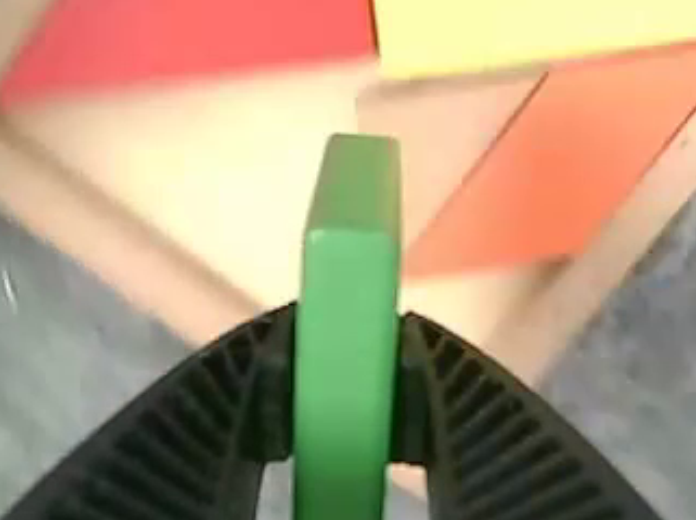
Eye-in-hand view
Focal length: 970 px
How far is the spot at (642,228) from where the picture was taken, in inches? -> That's 7.1 inches.
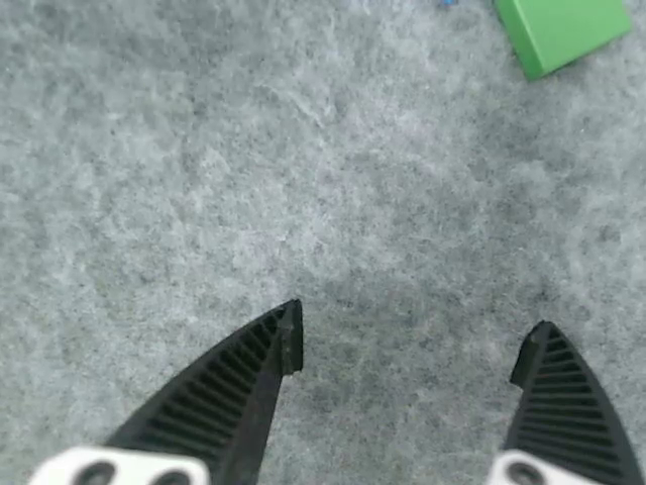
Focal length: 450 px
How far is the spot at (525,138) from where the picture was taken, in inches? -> That's 5.8 inches.
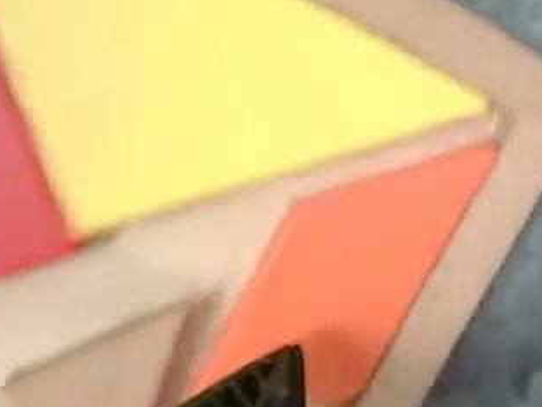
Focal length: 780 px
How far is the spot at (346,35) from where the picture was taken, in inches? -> That's 4.8 inches.
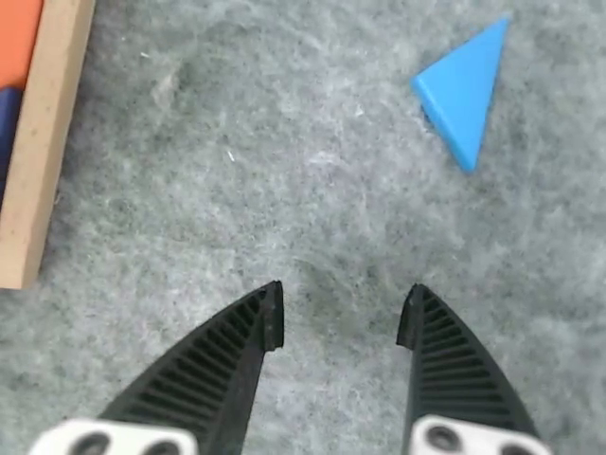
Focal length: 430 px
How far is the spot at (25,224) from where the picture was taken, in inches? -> That's 5.0 inches.
